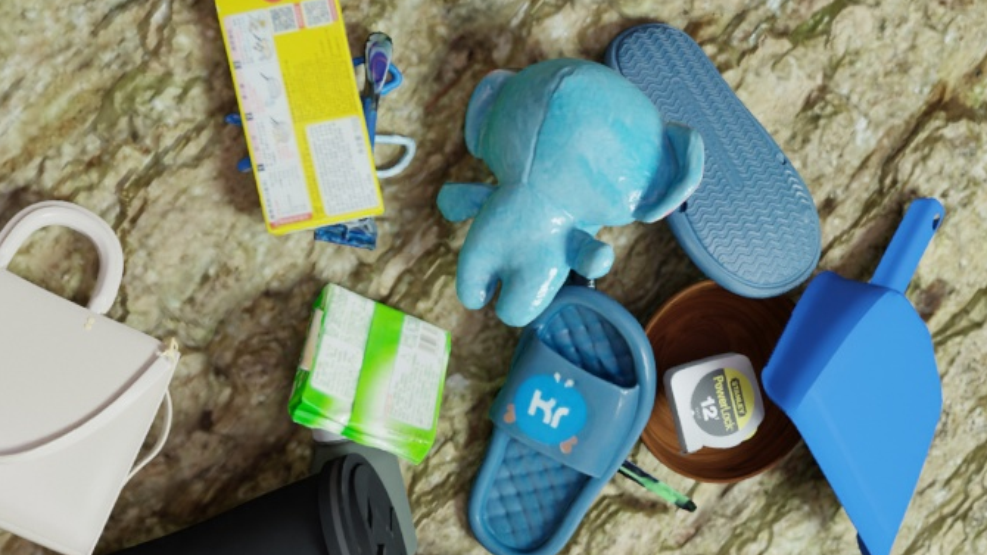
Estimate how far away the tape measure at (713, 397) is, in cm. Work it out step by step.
Edges: (704, 358), (728, 449)
Physical span across the line of sight ≈ 6.5 cm
Span in pixels = sqrt((728 - 704)^2 + (449 - 358)^2) = 94 px
Focal length ≈ 1350 px
Distance = focal length * physical span / span in pixels = 1350 * 6.5 / 94 = 93.4 cm
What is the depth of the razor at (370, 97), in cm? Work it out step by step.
Edges: (385, 33), (342, 245)
Physical span across the line of sight ≈ 14.2 cm
Span in pixels = sqrt((385 - 342)^2 + (245 - 33)^2) = 216 px
Distance = focal length * physical span / span in pixels = 1350 * 14.2 / 216 = 88.8 cm
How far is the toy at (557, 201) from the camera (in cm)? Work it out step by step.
Edges: (438, 190), (695, 190)
Physical span across the line of sight ≈ 16.8 cm
Span in pixels = 695 - 438 = 257 px
Distance = focal length * physical span / span in pixels = 1350 * 16.8 / 257 = 88.2 cm
